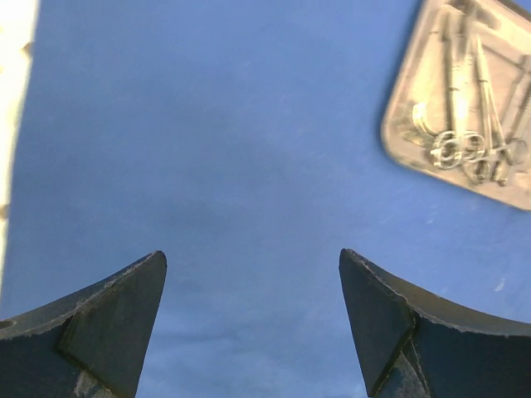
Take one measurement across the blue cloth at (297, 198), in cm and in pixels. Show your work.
Real size ≈ 41.2 cm
Edges: (12, 198), (486, 198)
Apparent size = 486 - 12 = 474 px
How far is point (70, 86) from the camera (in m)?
0.208
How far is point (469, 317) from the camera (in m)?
0.071
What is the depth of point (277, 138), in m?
0.254
